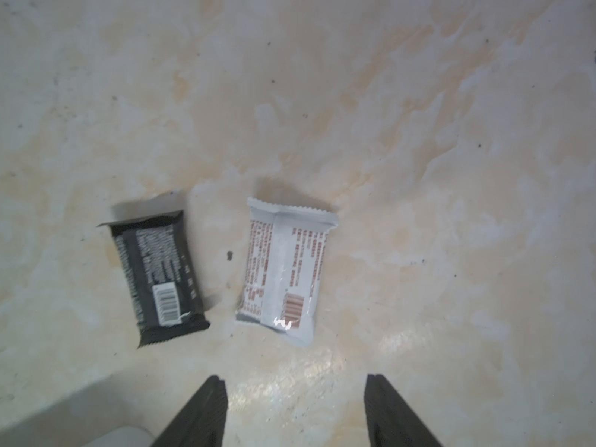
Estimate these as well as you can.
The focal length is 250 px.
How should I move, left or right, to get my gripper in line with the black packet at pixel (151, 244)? Left
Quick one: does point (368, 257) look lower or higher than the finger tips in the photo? Higher
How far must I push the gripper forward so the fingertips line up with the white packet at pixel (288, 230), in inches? About 2.9 in
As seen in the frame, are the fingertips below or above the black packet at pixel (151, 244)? Below
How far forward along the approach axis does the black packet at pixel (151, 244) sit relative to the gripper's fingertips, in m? About 0.072 m
